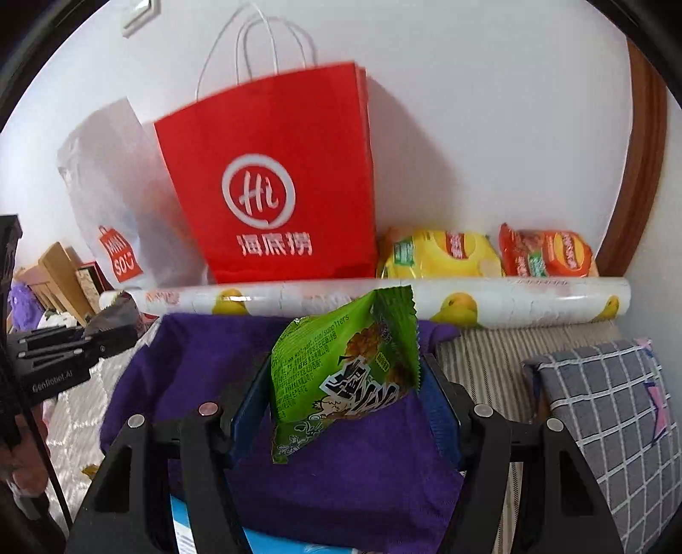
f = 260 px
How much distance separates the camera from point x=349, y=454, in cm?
18.8 centimeters
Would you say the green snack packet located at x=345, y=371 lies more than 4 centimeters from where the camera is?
yes
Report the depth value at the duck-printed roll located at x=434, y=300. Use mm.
248 millimeters
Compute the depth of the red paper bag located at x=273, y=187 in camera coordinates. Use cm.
23.9 centimeters
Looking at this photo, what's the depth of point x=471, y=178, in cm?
31.2 centimeters
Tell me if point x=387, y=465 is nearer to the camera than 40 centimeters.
yes
